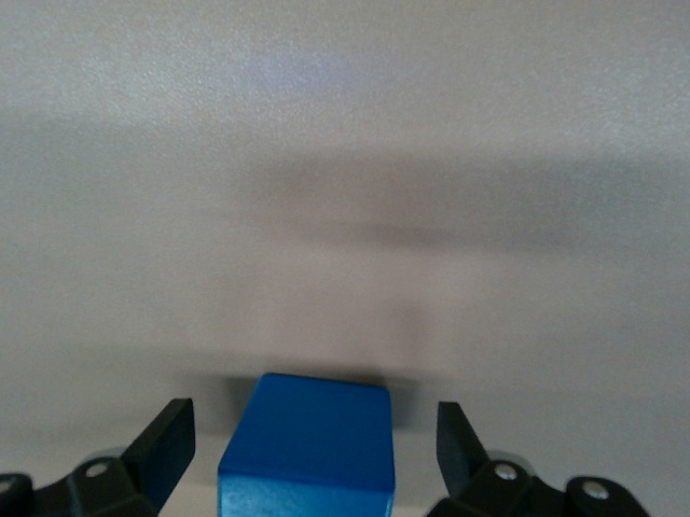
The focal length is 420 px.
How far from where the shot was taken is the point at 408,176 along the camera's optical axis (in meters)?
0.135

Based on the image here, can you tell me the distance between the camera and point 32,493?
0.102m

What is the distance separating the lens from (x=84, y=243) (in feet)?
0.485

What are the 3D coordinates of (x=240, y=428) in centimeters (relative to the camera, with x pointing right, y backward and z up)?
(-3.4, -13.1, -5.3)

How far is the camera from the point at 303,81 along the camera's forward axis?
5.05 inches

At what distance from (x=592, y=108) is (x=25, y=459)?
256 millimetres

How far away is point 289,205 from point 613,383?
13.5 centimetres

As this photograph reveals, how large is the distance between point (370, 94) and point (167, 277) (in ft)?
0.310

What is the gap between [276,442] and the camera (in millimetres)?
127

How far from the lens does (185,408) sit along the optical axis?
14.3cm

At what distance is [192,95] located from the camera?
13.1 cm

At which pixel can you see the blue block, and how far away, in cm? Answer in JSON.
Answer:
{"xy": [307, 444], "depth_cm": 12.8}

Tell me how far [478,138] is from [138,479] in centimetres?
14.0

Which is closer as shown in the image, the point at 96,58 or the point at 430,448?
the point at 96,58

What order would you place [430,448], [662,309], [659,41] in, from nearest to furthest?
[659,41] → [662,309] → [430,448]

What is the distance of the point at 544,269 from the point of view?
0.465ft

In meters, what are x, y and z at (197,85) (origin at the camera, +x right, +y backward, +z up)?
(-0.047, -0.130, 0.055)

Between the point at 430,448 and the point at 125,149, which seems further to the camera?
the point at 430,448
